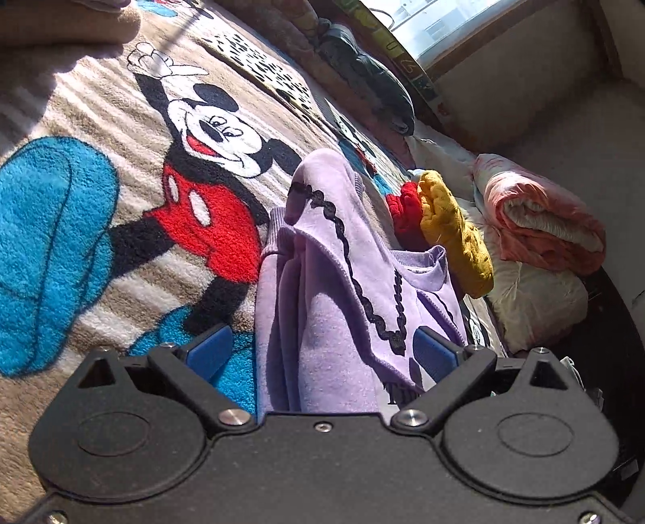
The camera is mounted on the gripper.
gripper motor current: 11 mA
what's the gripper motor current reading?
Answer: The gripper motor current is 11 mA.
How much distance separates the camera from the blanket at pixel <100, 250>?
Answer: about 10.9 centimetres
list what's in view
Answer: Cartoon mouse blanket, purple garment, yellow and red fabric items, pink rolled bedding, window, gripper
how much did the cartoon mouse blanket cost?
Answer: Can't tell from the photo
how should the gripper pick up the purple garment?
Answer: Pinch a fabric fold, lift slowly
